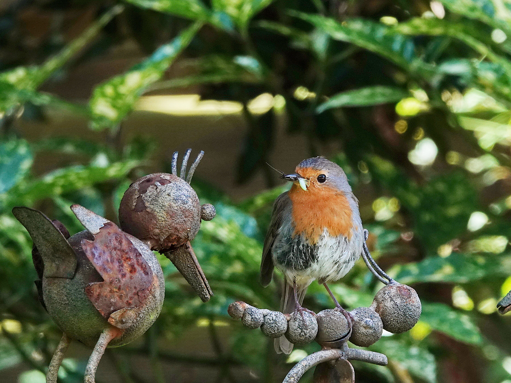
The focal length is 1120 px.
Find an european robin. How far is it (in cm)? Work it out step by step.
Location: (312, 234)
Opposite edges: (282, 352), (329, 160)
Size in the image = √((329 - 282)² + (352 - 160)²) = 198 px
True size ≈ 13.8 cm
Depth = focal length × true size / size in the image = 1120 × 13.8 / 198 = 78.1 cm
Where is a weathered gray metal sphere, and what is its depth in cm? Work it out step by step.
Location: (84, 311)
Opposite edges: (44, 301), (164, 295)
Size in the image = √((164 - 44)² + (301 - 295)²) = 120 px
True size ≈ 6.8 cm
Depth = focal length × true size / size in the image = 1120 × 6.8 / 120 = 63.5 cm
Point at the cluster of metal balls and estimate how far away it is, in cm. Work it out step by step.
Location: (335, 321)
Opposite edges: (233, 317), (420, 313)
Size in the image = √((420 - 233)² + (317 - 313)²) = 187 px
True size ≈ 11.4 cm
Depth = focal length × true size / size in the image = 1120 × 11.4 / 187 = 68.3 cm
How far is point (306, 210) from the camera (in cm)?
78.5
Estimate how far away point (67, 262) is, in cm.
63.9
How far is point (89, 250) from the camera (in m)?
0.624
